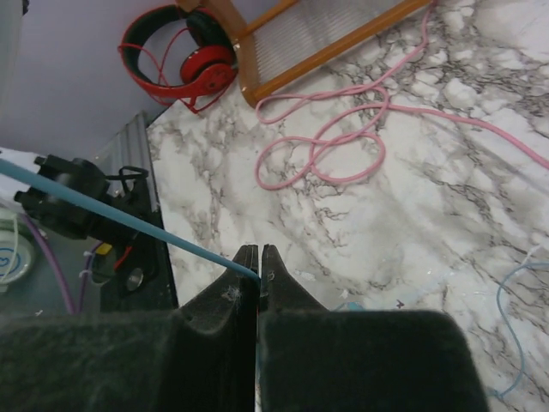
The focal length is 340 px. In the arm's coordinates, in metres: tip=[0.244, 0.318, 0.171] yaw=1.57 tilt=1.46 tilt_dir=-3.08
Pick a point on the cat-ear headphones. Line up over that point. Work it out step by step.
Cat-ear headphones: at (208, 72)
Where the gripper would land: (372, 326)
Offset right in the picture ≈ -0.167 m
Offset up in the picture ≈ 0.376 m
Picture right, in the arm's axes = (cos(yaw), sin(yaw)) = (cos(1.57), sin(1.57)) = (0.001, 1.000)
Picture up, in the arm's axes = (-sin(yaw), cos(yaw)) = (-1.000, 0.001)
Move = offset right × picture right + offset up × picture up = -0.167 × (0.001, 1.000) + 0.376 × (-1.000, 0.001) = (-0.376, -0.167) m
Goal = tip + move = (0.244, 0.318) + (-0.376, -0.167) = (-0.132, 0.151) m
Length of the move = √((-0.376)² + (-0.167)²) = 0.411 m
Lined up to begin with (within 0.02 m)? 0.411 ≥ 0.02, so no
